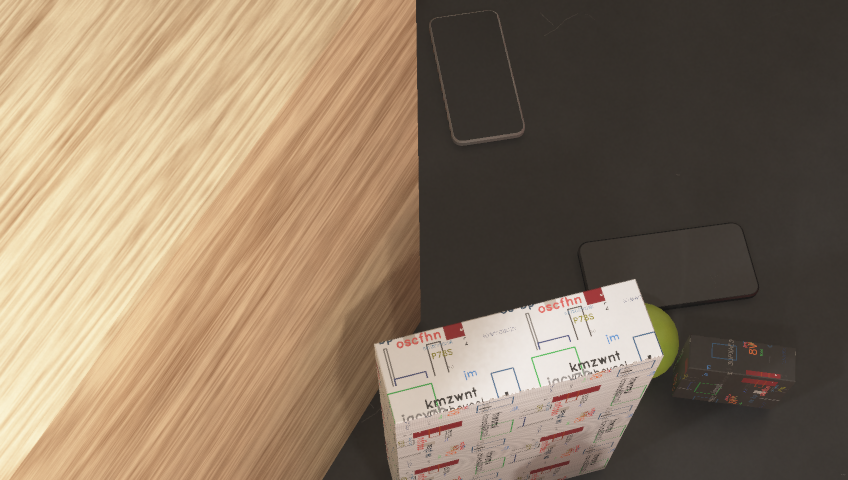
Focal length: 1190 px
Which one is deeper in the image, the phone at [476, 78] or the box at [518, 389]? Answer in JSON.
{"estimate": "phone"}
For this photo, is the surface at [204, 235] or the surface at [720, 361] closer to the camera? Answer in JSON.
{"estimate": "surface at [204, 235]"}
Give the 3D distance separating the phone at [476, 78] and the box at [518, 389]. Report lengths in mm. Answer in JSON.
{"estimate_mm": 506}
